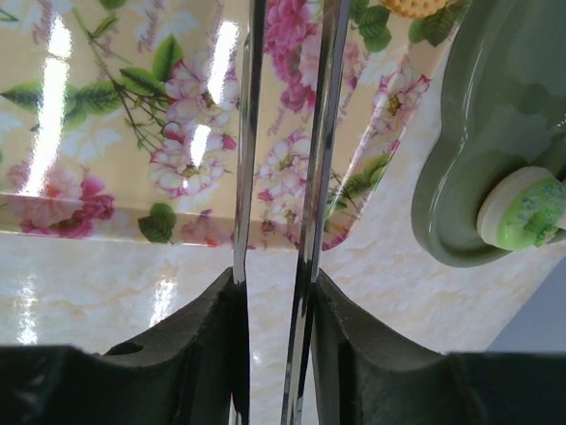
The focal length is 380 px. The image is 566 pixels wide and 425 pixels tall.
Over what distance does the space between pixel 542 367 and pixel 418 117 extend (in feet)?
0.717

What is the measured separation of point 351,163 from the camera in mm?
227

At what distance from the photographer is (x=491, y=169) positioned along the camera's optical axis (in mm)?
275

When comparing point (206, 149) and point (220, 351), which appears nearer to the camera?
point (220, 351)

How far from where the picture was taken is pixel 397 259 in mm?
302

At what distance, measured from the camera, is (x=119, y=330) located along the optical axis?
23.5 cm

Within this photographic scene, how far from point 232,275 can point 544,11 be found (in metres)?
0.229

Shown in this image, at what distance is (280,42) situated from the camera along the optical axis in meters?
0.170

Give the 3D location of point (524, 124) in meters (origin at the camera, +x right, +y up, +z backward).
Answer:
(0.167, 0.061, -0.260)

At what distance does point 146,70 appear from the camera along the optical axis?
157mm

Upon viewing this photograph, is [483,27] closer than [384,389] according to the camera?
No

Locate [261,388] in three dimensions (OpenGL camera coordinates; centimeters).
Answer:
(-1.9, -15.8, -33.4)

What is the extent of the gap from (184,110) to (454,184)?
7.38 inches

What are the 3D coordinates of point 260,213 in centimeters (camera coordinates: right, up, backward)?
(-1.3, -0.1, -22.2)

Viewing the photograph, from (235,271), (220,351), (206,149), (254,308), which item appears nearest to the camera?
(220,351)

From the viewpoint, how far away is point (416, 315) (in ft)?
1.196

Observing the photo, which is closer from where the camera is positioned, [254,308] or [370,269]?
[254,308]

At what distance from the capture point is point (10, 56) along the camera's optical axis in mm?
139

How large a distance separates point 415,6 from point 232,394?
178mm

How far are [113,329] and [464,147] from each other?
248 mm

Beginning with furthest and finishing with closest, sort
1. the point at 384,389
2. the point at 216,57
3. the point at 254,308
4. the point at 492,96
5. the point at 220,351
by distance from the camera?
1. the point at 254,308
2. the point at 492,96
3. the point at 216,57
4. the point at 220,351
5. the point at 384,389

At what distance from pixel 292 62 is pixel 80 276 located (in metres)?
0.157

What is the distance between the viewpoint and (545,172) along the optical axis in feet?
0.914
